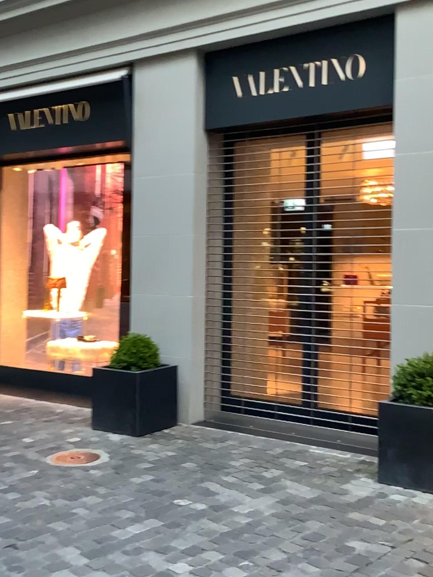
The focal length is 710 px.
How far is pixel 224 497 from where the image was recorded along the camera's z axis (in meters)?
4.13

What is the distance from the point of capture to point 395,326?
4.98m

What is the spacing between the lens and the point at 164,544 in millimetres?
3432

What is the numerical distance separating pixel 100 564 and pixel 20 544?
48 cm

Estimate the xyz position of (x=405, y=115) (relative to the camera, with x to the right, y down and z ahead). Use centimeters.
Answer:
(130, -119, 486)

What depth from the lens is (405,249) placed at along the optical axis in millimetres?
4884

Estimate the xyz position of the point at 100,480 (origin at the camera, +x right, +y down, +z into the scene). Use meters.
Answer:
(-0.72, 1.18, 4.45)

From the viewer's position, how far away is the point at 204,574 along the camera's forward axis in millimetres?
3102

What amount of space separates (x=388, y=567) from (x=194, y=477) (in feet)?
5.32

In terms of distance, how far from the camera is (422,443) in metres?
4.27

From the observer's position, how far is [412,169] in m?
4.85

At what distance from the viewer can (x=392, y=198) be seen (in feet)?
16.2

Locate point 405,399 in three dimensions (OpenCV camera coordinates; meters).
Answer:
(1.15, 0.68, 4.37)

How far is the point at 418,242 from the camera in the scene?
4.84 meters
